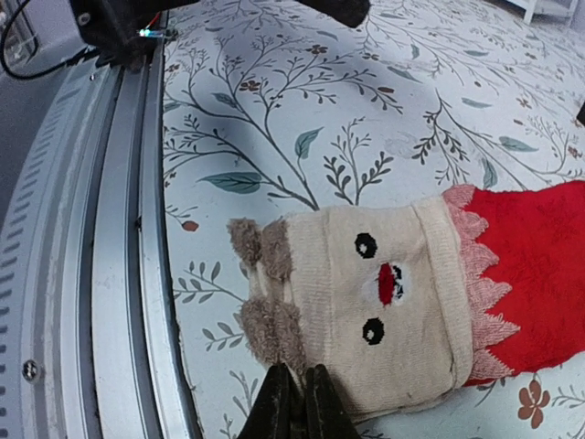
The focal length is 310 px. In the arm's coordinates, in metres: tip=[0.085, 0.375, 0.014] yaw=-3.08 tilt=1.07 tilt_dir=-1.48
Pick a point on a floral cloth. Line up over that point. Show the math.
Floral cloth: at (297, 112)
Spot straight below the gripper: (298, 377)
Offset right in the picture ≈ 0.003 m
Offset up in the picture ≈ 0.149 m
Picture right, in the arm's axes = (cos(yaw), sin(yaw)) = (cos(-3.08), sin(-3.08)) = (-0.998, -0.062)
Picture up, in the arm's axes = (-sin(yaw), cos(yaw)) = (0.062, -0.998)
Move = offset right × picture right + offset up × picture up = 0.003 × (-0.998, -0.062) + 0.149 × (0.062, -0.998) = (0.006, -0.149) m
Goal = tip + move = (0.085, 0.375) + (0.006, -0.149) = (0.091, 0.226) m
Length of the move = √(0.006² + (-0.149)²) = 0.149 m
Lined up before the move (within 0.02 m)? 0.149 ≥ 0.02, so no
